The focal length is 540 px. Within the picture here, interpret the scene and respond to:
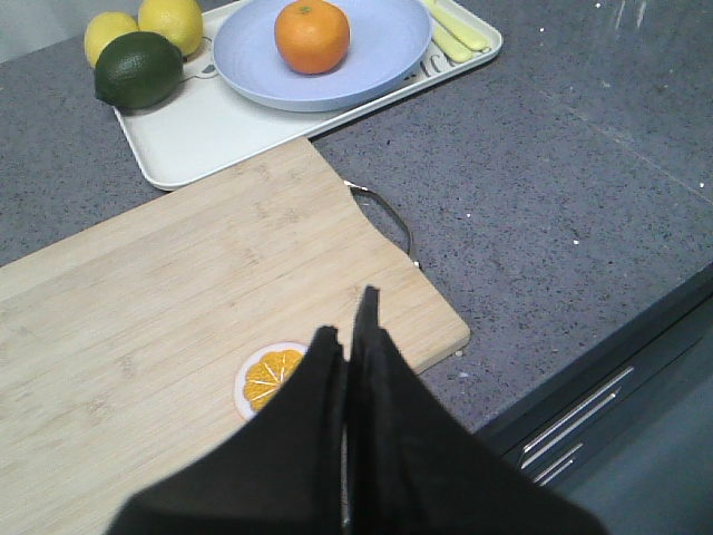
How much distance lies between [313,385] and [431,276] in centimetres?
30.9

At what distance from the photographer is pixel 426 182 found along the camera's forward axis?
18.00 inches

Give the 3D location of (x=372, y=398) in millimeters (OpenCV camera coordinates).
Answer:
(3, 26, 92)

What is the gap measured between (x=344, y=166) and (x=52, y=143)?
291mm

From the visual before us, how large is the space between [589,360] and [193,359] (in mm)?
258

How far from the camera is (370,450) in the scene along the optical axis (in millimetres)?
87

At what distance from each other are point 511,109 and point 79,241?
38.6cm

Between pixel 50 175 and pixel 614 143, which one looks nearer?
pixel 614 143

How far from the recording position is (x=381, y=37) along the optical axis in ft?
1.951

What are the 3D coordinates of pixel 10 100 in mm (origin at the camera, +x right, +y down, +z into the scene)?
(-369, -151, 586)

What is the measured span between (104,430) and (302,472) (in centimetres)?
31.2

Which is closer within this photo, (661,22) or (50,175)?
(50,175)

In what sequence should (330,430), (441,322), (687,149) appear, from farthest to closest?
(687,149), (441,322), (330,430)

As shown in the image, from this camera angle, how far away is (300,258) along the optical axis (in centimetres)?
39.8

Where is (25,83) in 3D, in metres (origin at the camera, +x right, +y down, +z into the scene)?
(-0.365, -0.175, 0.605)

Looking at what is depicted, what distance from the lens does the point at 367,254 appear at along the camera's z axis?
1.296ft

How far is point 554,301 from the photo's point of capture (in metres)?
0.375

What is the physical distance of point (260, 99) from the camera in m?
0.513

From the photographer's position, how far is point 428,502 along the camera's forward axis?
0.197 feet

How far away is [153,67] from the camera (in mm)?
512

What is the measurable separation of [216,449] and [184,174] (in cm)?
44.2

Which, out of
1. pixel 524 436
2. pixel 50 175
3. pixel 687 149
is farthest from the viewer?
pixel 50 175

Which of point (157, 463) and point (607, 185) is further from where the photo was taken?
point (607, 185)
